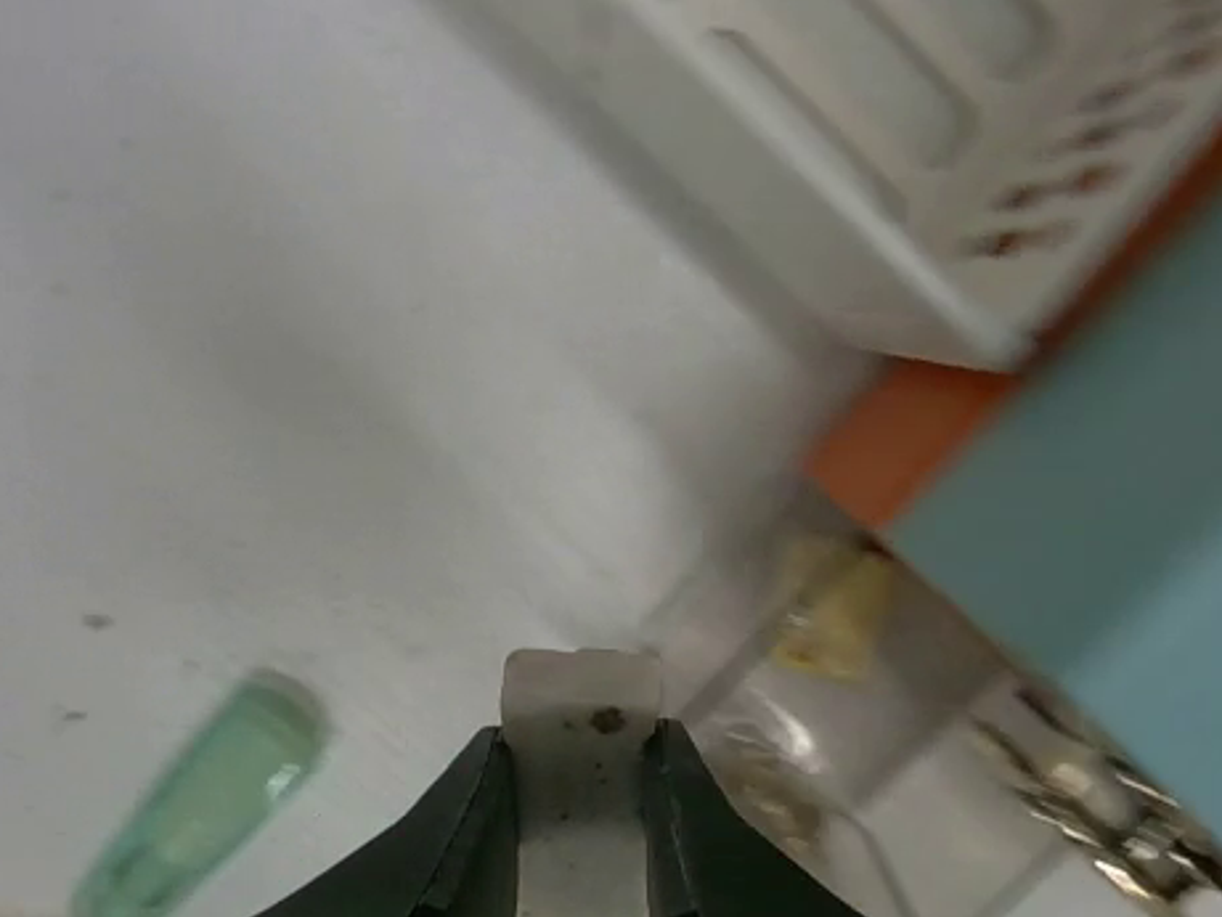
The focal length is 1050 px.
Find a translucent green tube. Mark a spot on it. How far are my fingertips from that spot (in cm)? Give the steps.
Where the fingertips would meet: pixel (586, 747), depth ≈ 14.9 cm
Translucent green tube: pixel (261, 743), depth ≈ 25.7 cm
Forward = object depth - fingertip depth = 25.7 - 14.9 = 10.8 cm
Right of the fingertips ≈ -8.4 cm
Down from the fingertips ≈ 1.3 cm
Distance = √(forward² + right² + down²) = √(10.8² + (-8.4)² + 1.3²) = 13.7 cm
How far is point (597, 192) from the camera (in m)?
0.23
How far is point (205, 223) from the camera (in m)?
0.23
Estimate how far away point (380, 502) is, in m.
0.25
